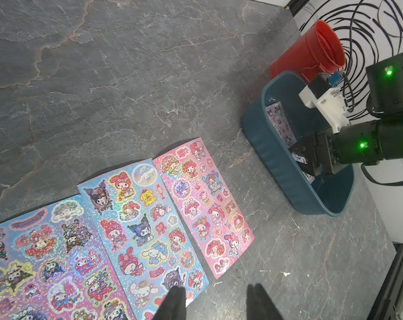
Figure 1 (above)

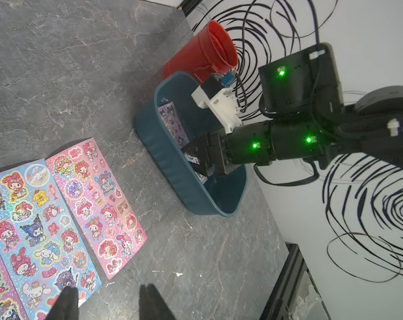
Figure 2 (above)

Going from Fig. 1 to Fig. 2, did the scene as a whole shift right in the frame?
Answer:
no
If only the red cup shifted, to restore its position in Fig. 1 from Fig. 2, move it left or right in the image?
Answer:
right
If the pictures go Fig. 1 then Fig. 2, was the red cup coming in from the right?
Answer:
yes
